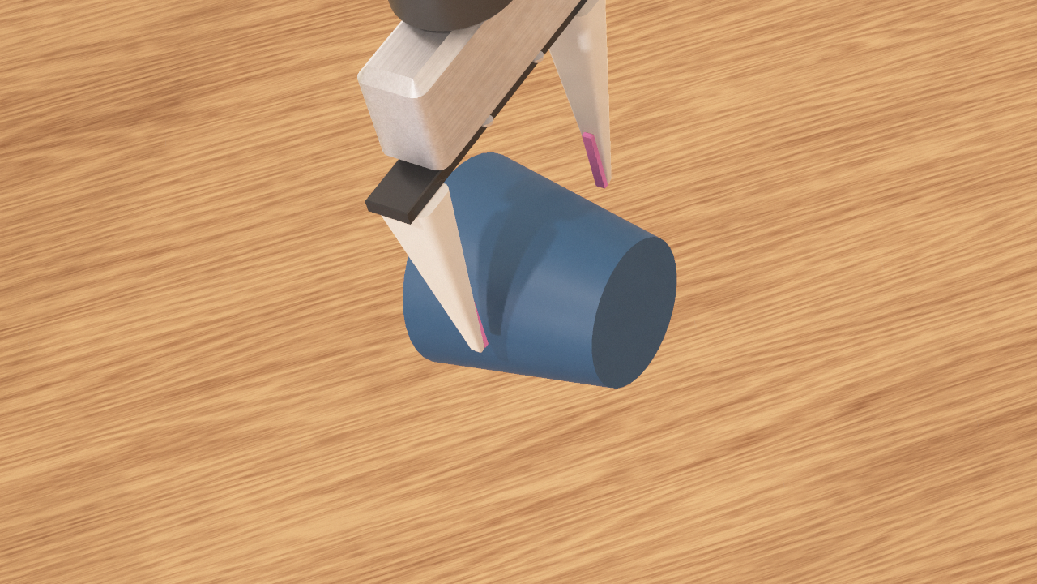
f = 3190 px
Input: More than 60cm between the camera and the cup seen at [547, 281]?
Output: Yes.
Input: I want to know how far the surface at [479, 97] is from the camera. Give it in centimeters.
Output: 110.1cm.
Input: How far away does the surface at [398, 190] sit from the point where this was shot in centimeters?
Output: 110.1cm.
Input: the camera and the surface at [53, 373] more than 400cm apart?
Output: No.
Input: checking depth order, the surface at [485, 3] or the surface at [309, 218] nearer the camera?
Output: The surface at [485, 3].
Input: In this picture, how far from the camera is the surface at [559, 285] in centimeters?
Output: 116.9cm.
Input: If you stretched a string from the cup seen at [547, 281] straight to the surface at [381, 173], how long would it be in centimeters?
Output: 131.7cm.
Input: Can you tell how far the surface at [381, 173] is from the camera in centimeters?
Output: 247.9cm.
